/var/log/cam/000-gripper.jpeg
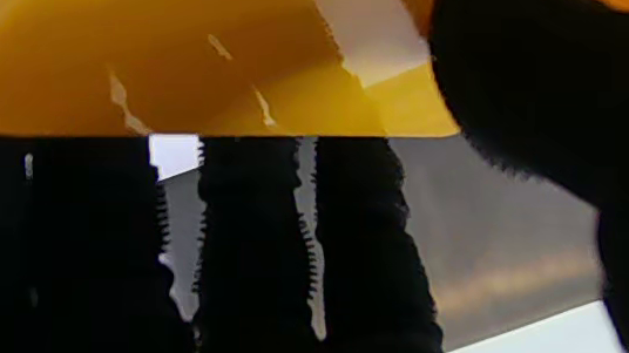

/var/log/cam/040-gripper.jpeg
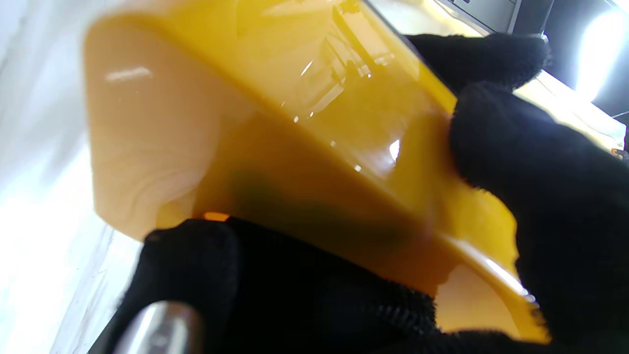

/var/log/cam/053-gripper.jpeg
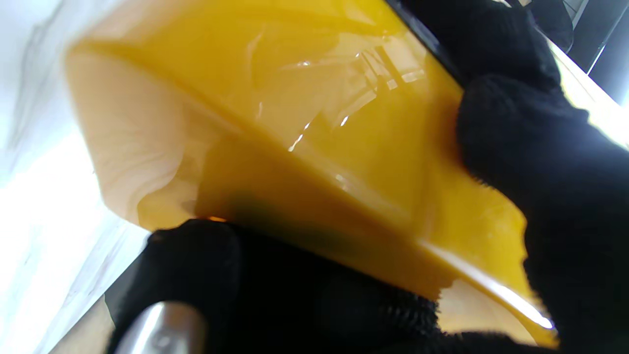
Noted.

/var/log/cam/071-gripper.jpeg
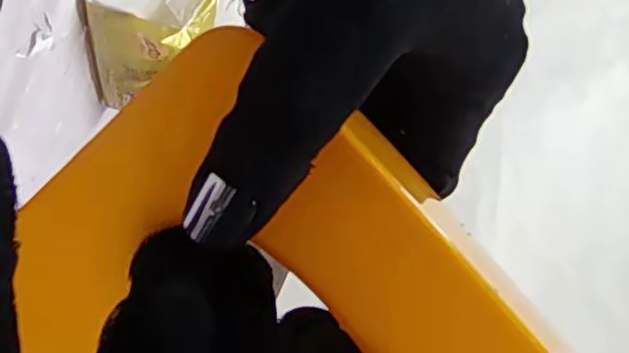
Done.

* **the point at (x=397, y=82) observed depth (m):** 0.207
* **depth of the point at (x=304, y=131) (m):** 0.146
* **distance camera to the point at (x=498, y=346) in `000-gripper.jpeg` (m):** 0.484
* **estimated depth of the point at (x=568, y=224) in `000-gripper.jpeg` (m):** 0.506
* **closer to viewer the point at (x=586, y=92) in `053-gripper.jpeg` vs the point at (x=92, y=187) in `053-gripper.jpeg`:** point at (x=92, y=187) in `053-gripper.jpeg`
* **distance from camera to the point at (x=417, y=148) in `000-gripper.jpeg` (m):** 0.505
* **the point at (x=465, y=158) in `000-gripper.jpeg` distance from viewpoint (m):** 0.508
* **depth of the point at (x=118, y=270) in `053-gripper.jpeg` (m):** 0.531
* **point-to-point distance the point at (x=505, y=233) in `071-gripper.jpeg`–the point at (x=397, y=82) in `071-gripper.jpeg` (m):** 0.593
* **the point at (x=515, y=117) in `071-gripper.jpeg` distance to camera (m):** 0.846
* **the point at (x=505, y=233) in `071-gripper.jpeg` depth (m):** 0.763
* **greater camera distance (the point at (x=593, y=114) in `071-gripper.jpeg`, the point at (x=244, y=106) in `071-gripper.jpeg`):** point at (x=593, y=114) in `071-gripper.jpeg`
